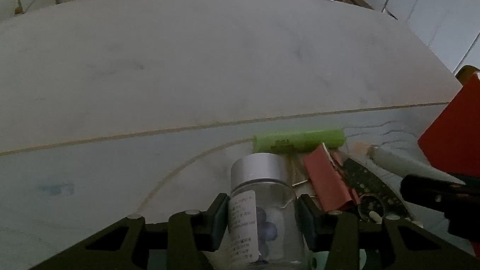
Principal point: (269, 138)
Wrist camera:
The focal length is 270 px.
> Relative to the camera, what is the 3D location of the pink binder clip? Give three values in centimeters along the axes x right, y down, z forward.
[4.4, 3.1, 19.0]
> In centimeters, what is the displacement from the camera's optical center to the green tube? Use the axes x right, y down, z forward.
[2.4, 0.1, 21.0]
